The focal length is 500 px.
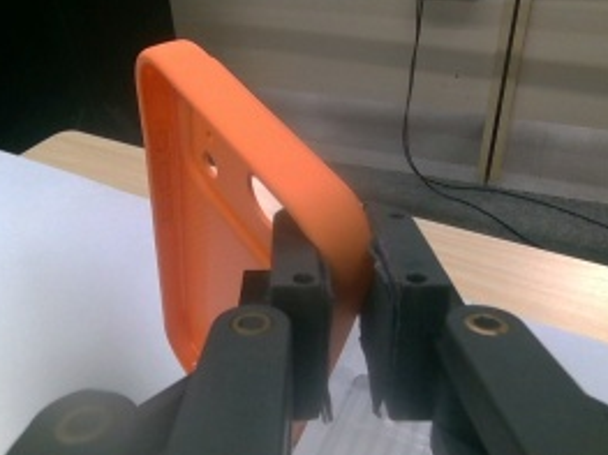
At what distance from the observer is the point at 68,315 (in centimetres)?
39.9

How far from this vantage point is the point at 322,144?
1.849m

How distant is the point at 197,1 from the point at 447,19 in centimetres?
78.7

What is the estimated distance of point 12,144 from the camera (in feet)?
3.990

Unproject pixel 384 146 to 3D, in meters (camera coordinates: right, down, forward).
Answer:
(0.277, -0.279, 1.729)

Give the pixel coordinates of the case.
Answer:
(232, 222)

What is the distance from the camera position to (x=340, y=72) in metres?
1.532

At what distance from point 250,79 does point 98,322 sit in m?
1.413

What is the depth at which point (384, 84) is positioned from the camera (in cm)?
150.0

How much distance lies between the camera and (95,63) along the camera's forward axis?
1.421 meters

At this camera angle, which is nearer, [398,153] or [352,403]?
[352,403]

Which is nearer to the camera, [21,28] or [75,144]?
[75,144]

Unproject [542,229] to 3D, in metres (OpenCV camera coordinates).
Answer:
(0.697, 0.006, 1.485)

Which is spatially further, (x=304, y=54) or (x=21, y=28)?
(x=304, y=54)

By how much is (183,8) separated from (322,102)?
55.6 cm

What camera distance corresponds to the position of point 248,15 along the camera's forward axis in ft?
5.042

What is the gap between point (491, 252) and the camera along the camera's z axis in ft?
1.468

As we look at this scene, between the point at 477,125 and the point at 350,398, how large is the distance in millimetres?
1324
